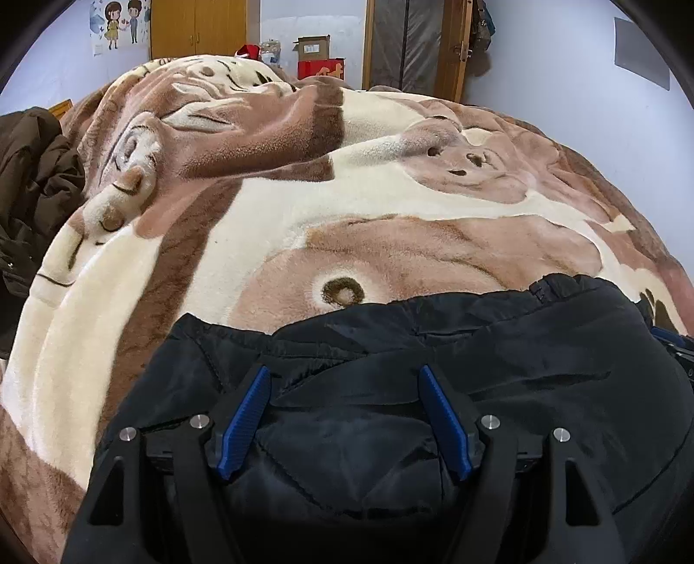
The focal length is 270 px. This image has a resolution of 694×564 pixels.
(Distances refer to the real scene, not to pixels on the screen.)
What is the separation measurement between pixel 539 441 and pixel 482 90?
2671 mm

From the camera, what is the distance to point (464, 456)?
2.47 inches

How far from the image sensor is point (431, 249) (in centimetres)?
23.0

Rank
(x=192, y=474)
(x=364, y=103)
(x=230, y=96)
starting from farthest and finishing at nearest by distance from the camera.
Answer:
(x=364, y=103)
(x=230, y=96)
(x=192, y=474)

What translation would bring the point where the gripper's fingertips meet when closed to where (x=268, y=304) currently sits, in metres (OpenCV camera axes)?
(-0.054, -0.030, 0.062)

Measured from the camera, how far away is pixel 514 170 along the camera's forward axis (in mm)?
383

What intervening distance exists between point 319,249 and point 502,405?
18.4 centimetres

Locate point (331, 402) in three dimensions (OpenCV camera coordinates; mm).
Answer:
(-5, 48, 116)

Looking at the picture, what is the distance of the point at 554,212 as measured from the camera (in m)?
0.300

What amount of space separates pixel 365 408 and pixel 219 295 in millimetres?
145

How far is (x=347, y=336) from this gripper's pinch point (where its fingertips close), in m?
0.021

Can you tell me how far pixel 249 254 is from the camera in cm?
22.1

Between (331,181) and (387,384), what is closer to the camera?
(387,384)

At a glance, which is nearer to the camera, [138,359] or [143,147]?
[138,359]

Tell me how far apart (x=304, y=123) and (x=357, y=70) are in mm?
2296

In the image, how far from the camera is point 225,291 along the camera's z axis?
19.7 cm

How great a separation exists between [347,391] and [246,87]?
574mm

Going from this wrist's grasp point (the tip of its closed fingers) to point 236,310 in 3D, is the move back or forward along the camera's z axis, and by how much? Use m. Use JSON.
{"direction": "forward", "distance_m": 0.057}

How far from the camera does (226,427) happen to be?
0.233ft

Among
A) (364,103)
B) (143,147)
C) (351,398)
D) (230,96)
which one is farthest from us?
(364,103)

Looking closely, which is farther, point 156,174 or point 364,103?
point 364,103

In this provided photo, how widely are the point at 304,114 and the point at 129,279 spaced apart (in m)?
0.343

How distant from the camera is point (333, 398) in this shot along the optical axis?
0.118 metres

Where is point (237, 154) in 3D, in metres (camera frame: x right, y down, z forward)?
(-0.152, -0.209, 0.325)

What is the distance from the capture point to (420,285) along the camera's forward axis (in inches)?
8.24

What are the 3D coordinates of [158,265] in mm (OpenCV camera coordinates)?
(-176, -31, 210)

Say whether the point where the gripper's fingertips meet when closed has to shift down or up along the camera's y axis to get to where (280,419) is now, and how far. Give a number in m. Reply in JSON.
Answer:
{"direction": "down", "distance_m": 0.019}
